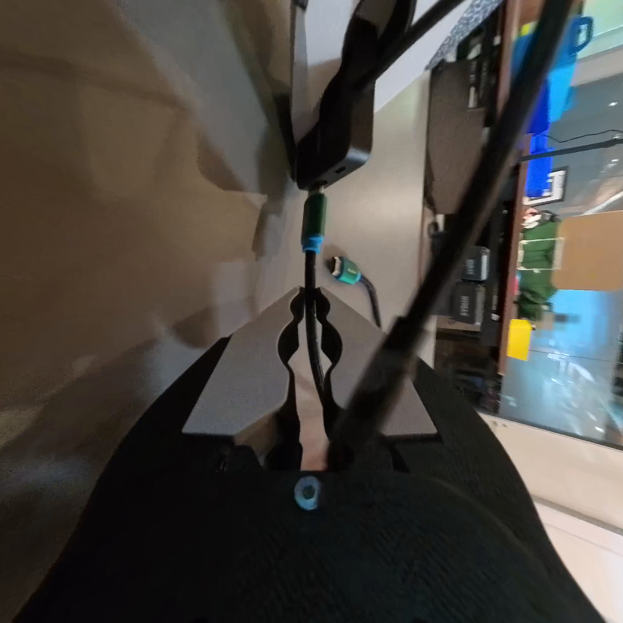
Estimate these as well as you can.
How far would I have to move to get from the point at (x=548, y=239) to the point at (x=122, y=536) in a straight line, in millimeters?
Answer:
1777 millimeters
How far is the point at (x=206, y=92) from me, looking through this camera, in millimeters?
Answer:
116 millimeters
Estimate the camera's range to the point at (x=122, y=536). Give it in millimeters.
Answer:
45 millimeters
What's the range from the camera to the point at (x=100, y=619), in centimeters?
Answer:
3.7 centimeters
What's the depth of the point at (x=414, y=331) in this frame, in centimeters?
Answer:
6.4 centimeters
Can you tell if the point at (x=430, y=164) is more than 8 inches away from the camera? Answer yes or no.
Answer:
yes
